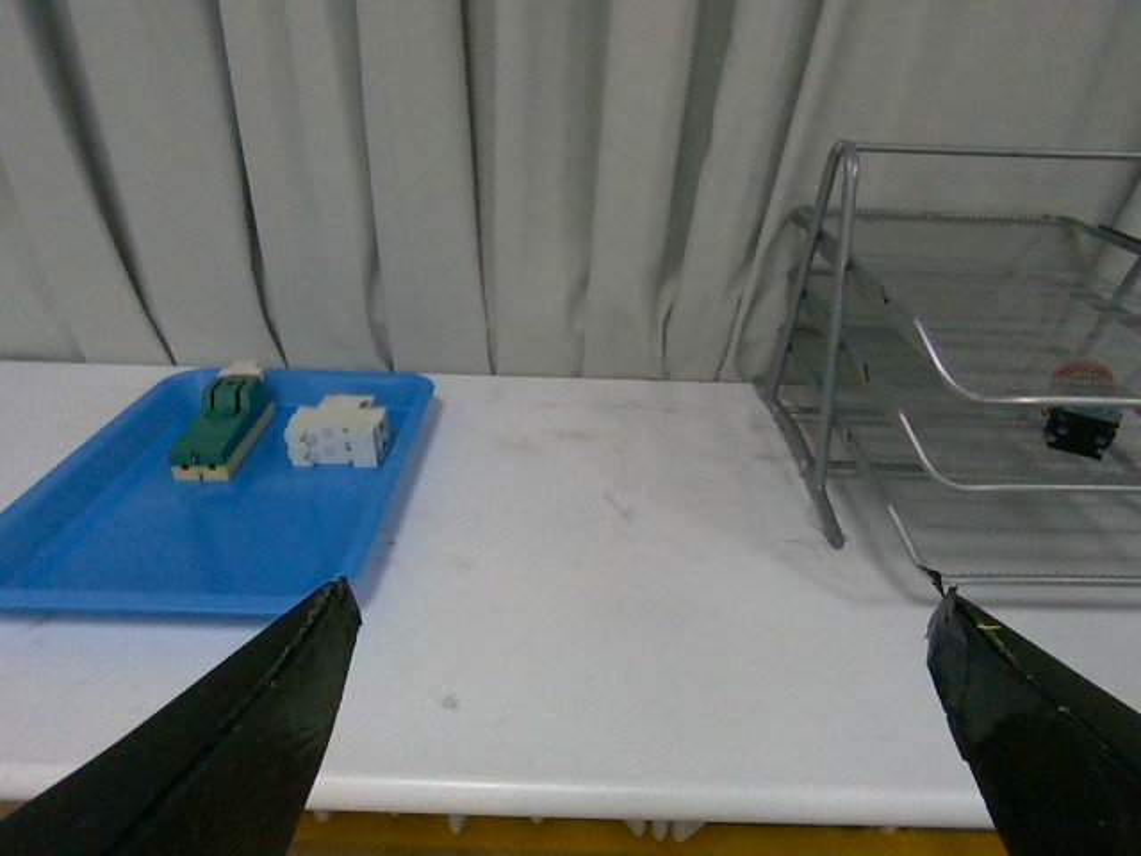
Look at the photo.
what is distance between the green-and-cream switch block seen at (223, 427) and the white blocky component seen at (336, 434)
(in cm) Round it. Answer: Around 10 cm.
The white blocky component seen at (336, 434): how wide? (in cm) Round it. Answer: Around 8 cm.
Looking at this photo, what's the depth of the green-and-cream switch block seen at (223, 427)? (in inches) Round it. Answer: Around 24 in.
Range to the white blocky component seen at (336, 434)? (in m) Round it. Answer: Around 0.60 m.
